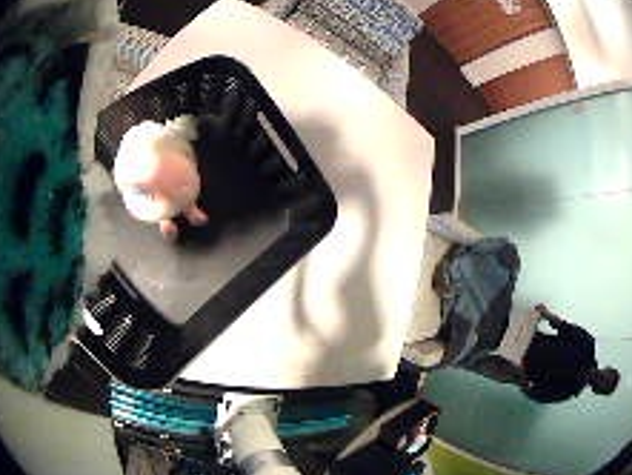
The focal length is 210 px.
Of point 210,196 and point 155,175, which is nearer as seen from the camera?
point 155,175

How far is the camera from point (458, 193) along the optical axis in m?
2.169

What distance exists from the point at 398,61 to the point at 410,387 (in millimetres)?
2602

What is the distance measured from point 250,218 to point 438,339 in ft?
4.338

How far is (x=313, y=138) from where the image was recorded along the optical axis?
0.431 m

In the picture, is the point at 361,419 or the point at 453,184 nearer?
the point at 361,419

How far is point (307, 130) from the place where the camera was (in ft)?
1.393

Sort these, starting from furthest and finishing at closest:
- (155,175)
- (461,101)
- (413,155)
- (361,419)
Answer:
(461,101)
(361,419)
(413,155)
(155,175)

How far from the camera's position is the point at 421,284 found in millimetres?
1067

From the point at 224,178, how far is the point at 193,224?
0.097 meters

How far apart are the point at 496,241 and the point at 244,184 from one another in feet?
5.013

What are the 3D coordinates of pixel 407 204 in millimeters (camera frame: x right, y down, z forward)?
(259, -92, 569)

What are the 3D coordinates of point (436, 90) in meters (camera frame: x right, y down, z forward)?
(1.620, -1.990, 2.238)

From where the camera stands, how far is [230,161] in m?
0.348

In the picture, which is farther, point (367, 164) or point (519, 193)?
point (519, 193)

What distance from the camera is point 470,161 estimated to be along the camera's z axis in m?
2.110

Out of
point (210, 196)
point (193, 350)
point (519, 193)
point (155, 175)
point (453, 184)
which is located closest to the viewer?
point (155, 175)

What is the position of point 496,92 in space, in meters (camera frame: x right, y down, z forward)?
(3.715, -2.955, 2.883)

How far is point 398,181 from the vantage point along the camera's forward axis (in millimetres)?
555

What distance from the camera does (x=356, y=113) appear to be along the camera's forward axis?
491mm

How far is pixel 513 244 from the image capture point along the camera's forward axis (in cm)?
108.0

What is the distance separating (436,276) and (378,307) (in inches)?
31.71

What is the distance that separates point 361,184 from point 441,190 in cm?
200.5
